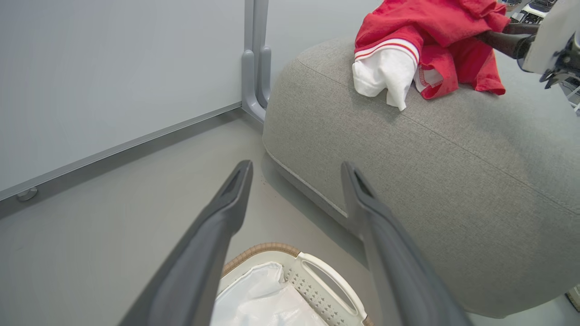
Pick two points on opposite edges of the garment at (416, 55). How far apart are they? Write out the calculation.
Physical size ~ 20.9 cm
Edge pixels: (355, 55), (494, 55)
Size in the image = 494 - 355 = 139 px
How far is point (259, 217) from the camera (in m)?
0.560
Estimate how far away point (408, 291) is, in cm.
6.4
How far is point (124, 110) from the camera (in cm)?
50.3
